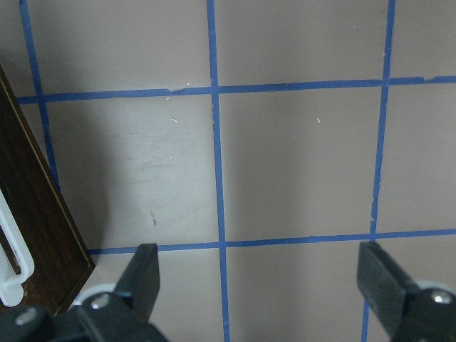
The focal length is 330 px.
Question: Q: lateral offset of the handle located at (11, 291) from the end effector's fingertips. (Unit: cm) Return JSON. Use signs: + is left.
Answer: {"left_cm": 24.5}

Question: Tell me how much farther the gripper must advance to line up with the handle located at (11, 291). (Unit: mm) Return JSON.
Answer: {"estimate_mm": 157}

